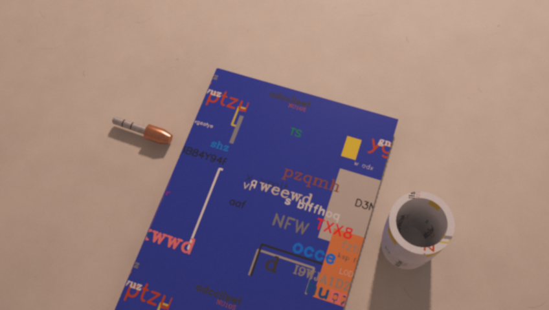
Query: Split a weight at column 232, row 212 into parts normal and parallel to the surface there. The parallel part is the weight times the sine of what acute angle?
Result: roughly 0°
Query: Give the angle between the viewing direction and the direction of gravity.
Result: roughly 22°
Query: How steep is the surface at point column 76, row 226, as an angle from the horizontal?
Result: roughly 0°
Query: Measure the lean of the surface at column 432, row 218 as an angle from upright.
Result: roughly 2°
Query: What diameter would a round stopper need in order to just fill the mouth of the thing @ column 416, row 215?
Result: roughly 3.3 cm
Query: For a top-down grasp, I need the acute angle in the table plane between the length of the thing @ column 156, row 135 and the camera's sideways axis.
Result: roughly 21°
